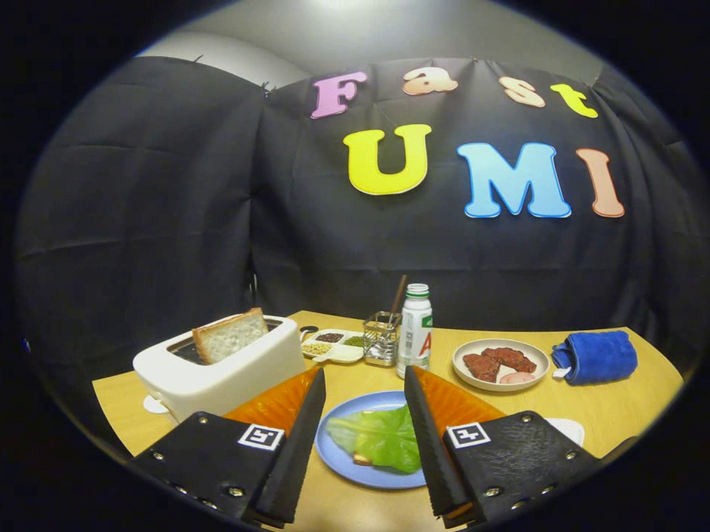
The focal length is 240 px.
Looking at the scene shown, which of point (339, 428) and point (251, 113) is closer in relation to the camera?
point (339, 428)

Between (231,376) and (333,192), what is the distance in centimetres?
76.1

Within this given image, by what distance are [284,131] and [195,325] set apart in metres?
0.99

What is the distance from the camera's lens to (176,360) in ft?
0.56

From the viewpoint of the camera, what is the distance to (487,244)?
624 millimetres

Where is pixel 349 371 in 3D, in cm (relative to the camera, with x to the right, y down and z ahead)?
(-1.3, 24.8, 44.5)

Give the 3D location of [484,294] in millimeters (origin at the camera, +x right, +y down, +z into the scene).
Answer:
(387, 97, 637)

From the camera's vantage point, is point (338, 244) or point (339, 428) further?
point (338, 244)

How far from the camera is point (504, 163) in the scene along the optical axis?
56.8 cm

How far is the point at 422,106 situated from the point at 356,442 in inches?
41.90

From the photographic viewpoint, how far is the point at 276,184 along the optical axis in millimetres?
877

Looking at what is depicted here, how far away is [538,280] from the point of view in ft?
1.83

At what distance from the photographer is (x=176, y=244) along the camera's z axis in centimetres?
65.3

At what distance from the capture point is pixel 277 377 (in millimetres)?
244

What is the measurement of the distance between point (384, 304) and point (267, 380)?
576 mm

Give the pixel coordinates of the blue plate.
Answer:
(345, 466)

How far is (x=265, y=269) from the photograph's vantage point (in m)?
0.95

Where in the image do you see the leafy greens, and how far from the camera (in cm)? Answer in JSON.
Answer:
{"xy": [379, 437], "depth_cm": 22.6}

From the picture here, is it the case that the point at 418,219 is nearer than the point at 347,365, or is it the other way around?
the point at 347,365
